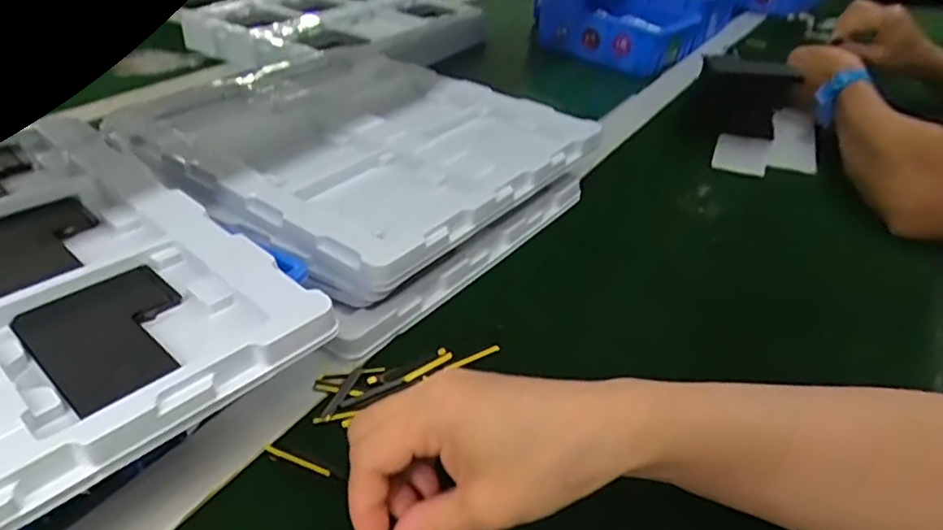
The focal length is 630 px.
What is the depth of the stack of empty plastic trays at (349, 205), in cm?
53.8
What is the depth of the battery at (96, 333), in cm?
29.2
